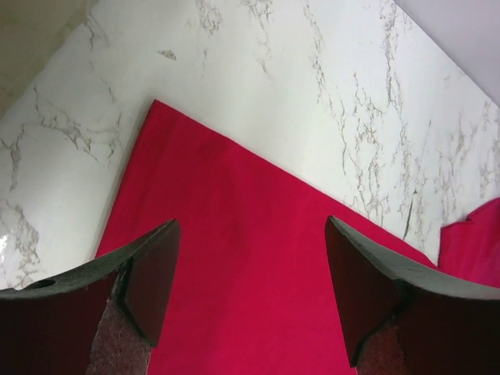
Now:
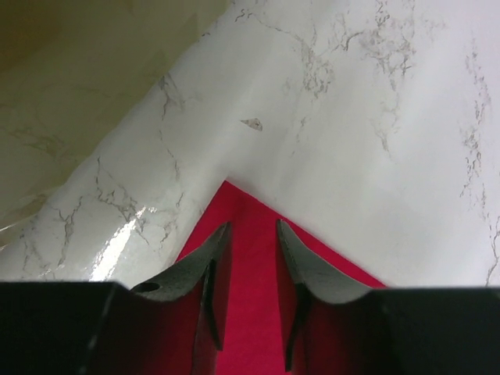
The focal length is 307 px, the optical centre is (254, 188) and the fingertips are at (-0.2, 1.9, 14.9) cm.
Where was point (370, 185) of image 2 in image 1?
[262, 98]
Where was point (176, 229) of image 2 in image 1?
[120, 145]
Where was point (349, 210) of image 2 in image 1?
[251, 117]
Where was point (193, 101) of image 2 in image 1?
[115, 36]
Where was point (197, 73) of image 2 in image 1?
[114, 13]
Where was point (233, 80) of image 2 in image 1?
[146, 20]
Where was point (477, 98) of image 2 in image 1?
[315, 36]
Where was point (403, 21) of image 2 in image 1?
out of view
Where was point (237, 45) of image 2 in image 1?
out of view
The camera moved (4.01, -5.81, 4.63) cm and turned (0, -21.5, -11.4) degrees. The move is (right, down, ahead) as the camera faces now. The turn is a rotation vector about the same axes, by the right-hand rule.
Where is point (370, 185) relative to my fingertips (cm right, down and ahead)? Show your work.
In image 1: (262, 98)
Lens distortion: small
With the camera's turn undone = (262, 98) rotated by (0, 21.5, 11.4) degrees = (404, 105)
Shift in y = 105 - 185 = -80 px
Pixels from centre = 105 - 188 = -83 px
Depth = (focal length · move down - pixels from centre · move ahead) / shift = (307 · (-5.81) - (-83) · 4.63) / (-80) = (-1783.67 - (-384.29)) / (-80) = -1399.38 / (-80) = 17.5 cm
Right of the camera = (x - centre x) · depth / focal length = (370 - 254) · 17.5 / 307 = 6.6 cm
Down from the camera = (y - centre y) · depth / focal length = (185 - 188) · 17.5 / 307 = -0.2 cm
Offset = (right, down, depth) - fingertips = (6.6, -0.2, 17.5) - (-0.2, 1.9, 14.9) = (6.8, -2.1, 2.6) cm
Between the fingers? no
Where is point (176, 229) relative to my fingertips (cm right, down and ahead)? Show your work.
In image 1: (120, 145)
Lens distortion: small
With the camera's turn undone = (120, 145) rotated by (0, 21.5, 11.4) degrees = (252, 136)
Shift in y = 136 - 229 = -93 px
Pixels from centre = 136 - 188 = -52 px
Depth = (focal length · move down - pixels from centre · move ahead) / shift = (307 · (-5.81) - (-52) · 4.63) / (-93) = (-1783.67 - (-240.76)) / (-93) = -1542.91 / (-93) = 16.6 cm
Right of the camera = (x - centre x) · depth / focal length = (176 - 254) · 16.6 / 307 = -4.2 cm
Down from the camera = (y - centre y) · depth / focal length = (229 - 188) · 16.6 / 307 = 2.2 cm
Offset = (right, down, depth) - fingertips = (-4.2, 2.2, 16.6) - (-0.2, 1.9, 14.9) = (-4.0, 0.3, 1.7) cm
Between the fingers? maybe
